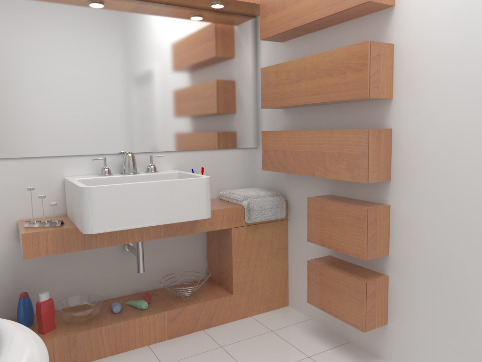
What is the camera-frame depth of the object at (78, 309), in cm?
225.1
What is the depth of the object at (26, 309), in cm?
217.2
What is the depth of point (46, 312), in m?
2.093
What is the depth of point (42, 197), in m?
2.058
